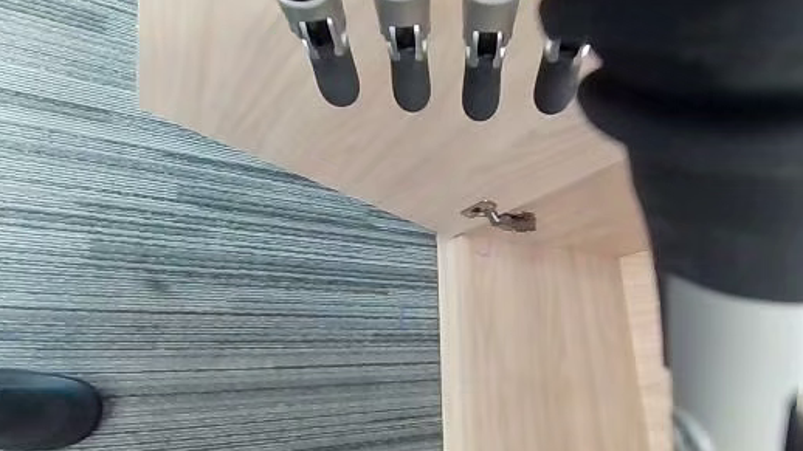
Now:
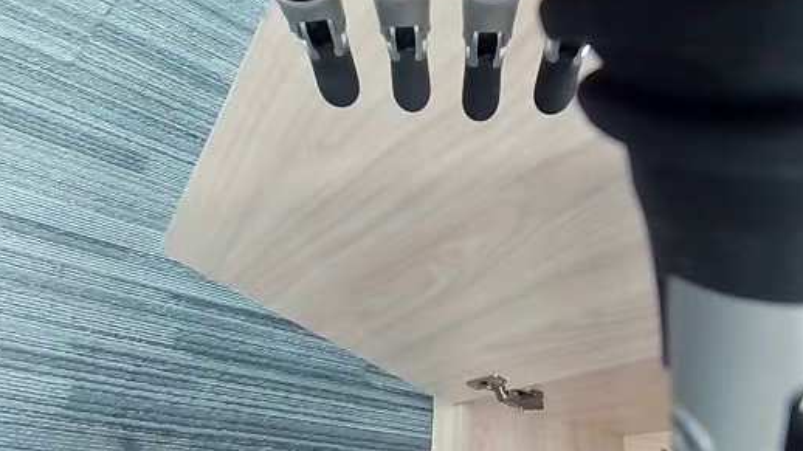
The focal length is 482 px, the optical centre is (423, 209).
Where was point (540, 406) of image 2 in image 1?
[532, 228]
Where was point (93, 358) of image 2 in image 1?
[104, 214]
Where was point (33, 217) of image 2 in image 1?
[9, 86]
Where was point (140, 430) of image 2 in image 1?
[163, 272]
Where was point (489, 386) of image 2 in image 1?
[481, 213]
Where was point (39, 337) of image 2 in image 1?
[47, 198]
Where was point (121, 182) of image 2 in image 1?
[87, 44]
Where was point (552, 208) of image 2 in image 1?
out of view
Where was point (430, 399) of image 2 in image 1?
[433, 237]
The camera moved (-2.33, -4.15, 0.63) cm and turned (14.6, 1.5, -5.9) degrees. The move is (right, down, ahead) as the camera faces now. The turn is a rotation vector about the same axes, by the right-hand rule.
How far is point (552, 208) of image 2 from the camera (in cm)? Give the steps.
Match in image 1: out of view, so can't triangulate
Depth by eye ≈ 27.2 cm
